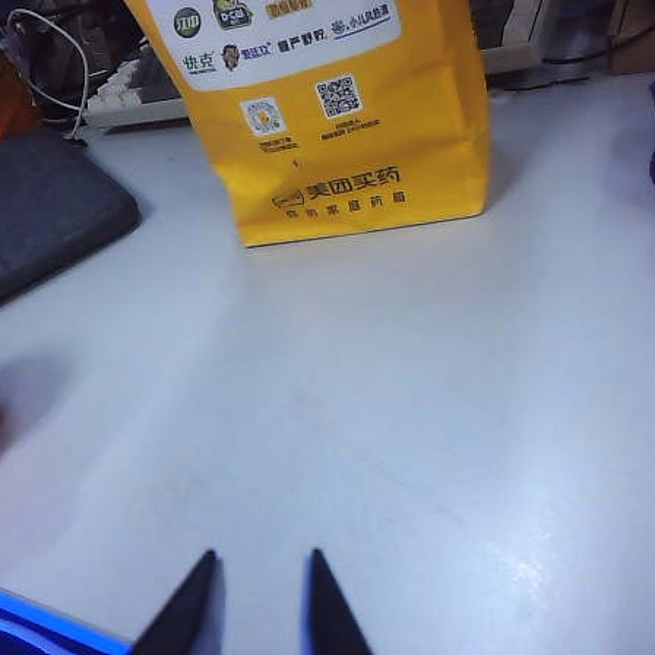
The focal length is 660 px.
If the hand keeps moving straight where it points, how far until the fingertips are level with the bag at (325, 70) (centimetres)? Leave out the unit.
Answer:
27.0
